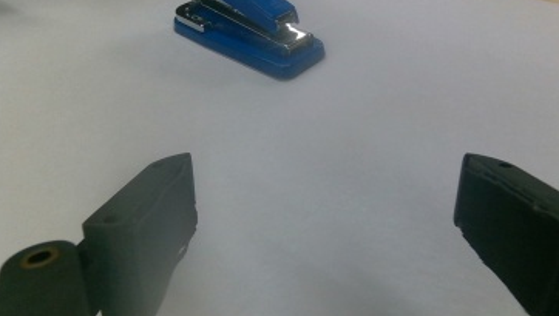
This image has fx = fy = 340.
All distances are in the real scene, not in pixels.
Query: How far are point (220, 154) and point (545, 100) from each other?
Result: 8.0 in
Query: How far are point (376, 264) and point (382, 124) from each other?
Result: 3.5 in
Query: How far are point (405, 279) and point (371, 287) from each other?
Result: 0.6 in
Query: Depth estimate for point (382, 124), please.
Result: 7.7 in
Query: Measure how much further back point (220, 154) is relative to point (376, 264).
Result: 1.9 in
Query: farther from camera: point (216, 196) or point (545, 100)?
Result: point (545, 100)
